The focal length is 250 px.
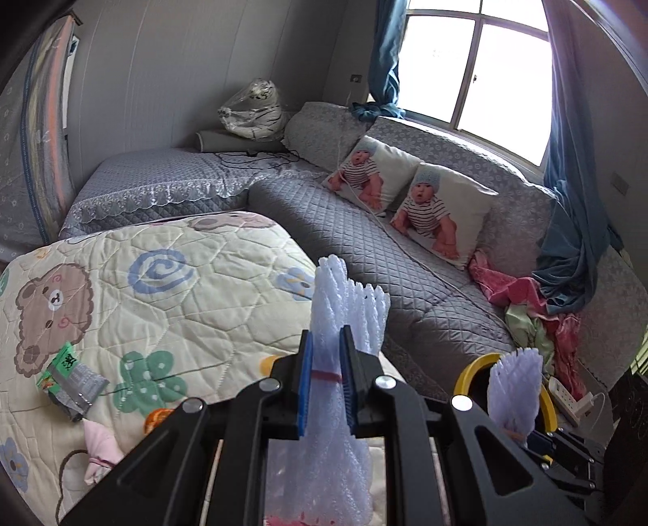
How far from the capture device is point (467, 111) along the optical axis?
1.208 meters

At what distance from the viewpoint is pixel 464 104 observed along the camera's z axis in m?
1.190

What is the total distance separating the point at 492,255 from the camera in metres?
0.903

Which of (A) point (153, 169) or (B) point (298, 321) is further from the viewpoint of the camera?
(A) point (153, 169)

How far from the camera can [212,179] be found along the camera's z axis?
3.479 feet

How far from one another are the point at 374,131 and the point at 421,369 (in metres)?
1.335

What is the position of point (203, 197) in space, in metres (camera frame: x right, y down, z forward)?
(-0.565, -0.367, 1.031)

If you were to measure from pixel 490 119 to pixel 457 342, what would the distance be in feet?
5.012

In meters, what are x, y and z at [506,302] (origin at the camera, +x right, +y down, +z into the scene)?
(0.631, 0.092, 0.690)

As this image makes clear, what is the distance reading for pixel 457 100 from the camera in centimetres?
119.7

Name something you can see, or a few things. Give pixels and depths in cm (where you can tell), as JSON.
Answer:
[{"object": "arched window", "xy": [482, 69]}, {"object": "white power strip", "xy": [566, 398]}, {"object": "grey quilted corner sofa", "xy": [364, 259], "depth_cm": 72.7}]

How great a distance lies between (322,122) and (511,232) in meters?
1.440

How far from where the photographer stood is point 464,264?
0.889 m

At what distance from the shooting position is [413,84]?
140.1 cm

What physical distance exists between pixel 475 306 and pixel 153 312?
2.703 feet

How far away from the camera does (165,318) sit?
272 mm

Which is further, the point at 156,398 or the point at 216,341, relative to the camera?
the point at 216,341

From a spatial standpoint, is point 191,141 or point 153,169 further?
point 191,141
